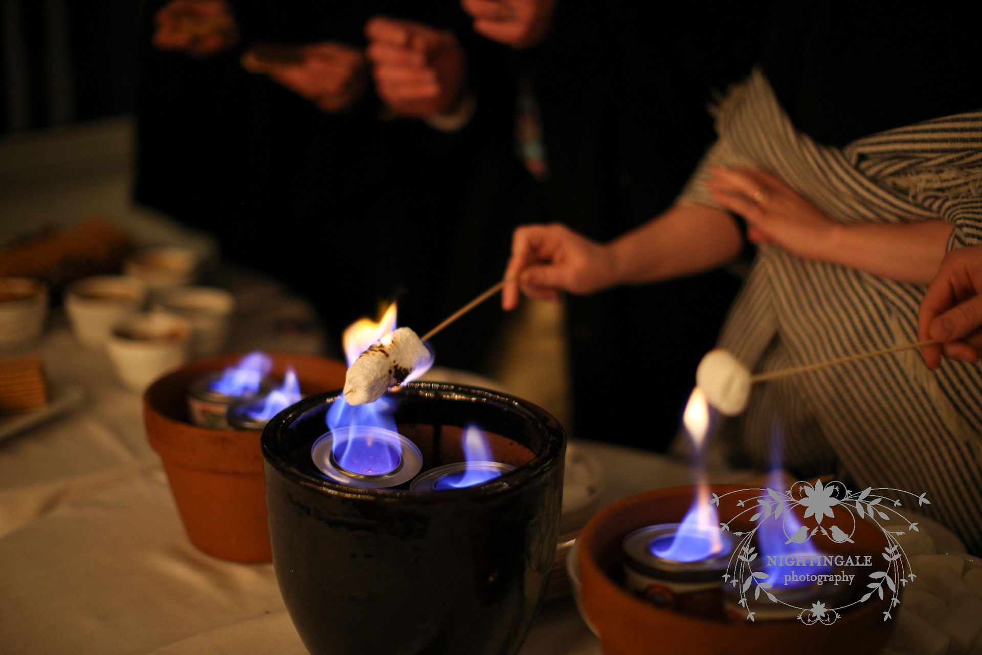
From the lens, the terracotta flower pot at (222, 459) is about 0.801m away.
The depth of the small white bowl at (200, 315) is 1.288m.
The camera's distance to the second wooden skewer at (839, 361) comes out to 0.750m.
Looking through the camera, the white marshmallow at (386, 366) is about 0.729m away.
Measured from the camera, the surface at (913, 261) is 0.928m away.
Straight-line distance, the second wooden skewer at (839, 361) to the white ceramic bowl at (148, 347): 0.720m.
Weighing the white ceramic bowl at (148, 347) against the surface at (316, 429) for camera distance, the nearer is the surface at (316, 429).
